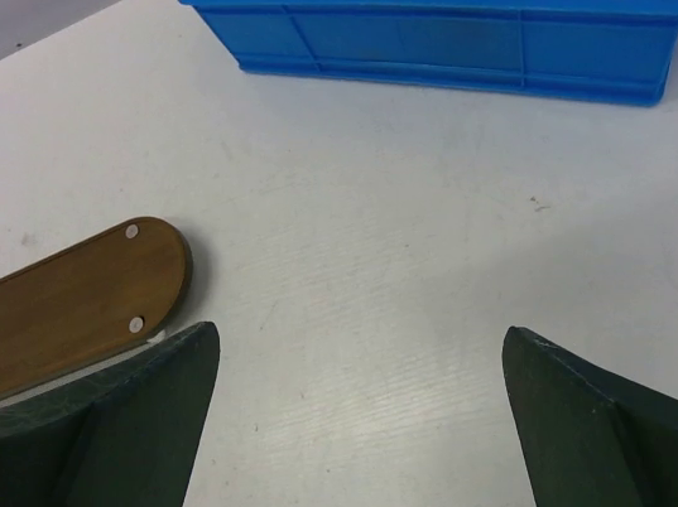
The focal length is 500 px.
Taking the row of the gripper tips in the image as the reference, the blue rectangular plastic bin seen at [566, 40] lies above it.
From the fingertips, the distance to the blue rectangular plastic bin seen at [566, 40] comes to 9.5 inches.
